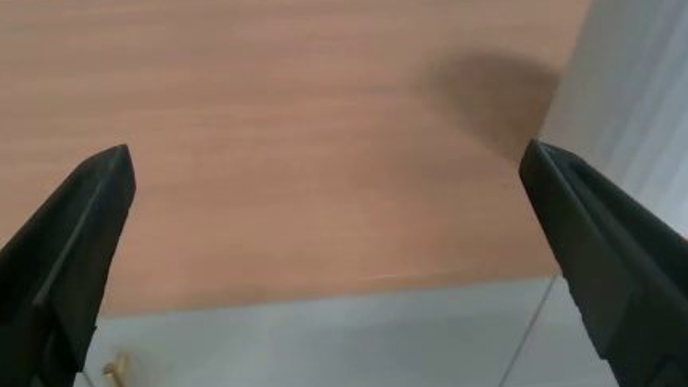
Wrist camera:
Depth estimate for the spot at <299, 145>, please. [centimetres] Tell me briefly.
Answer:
The spot at <299, 145> lies at roughly 48.2 centimetres from the camera.
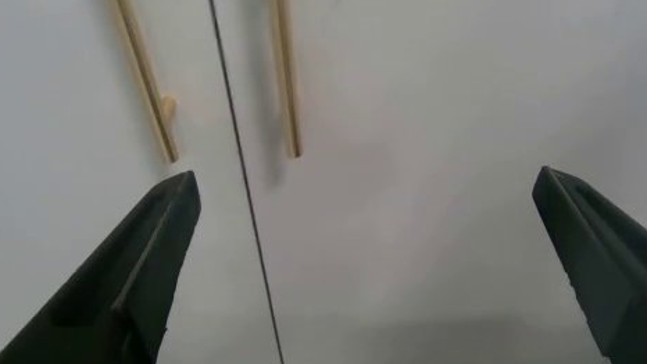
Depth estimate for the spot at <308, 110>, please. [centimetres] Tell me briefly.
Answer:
The spot at <308, 110> lies at roughly 28.3 centimetres from the camera.
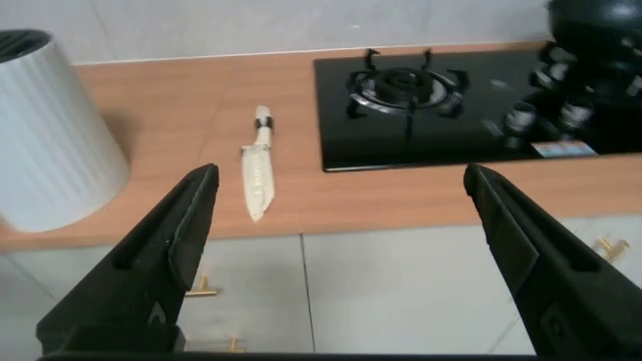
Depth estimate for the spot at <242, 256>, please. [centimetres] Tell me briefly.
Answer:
The spot at <242, 256> lies at roughly 47.1 centimetres from the camera.
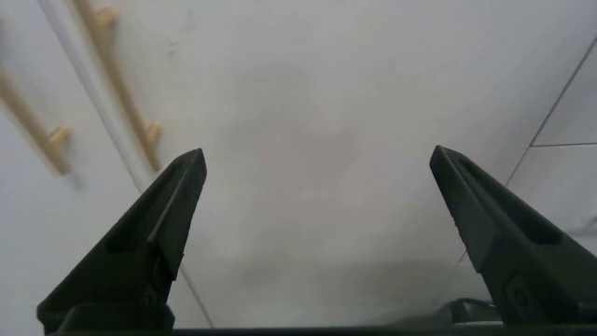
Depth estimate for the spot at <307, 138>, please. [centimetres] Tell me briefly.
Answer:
The spot at <307, 138> lies at roughly 25.5 centimetres from the camera.
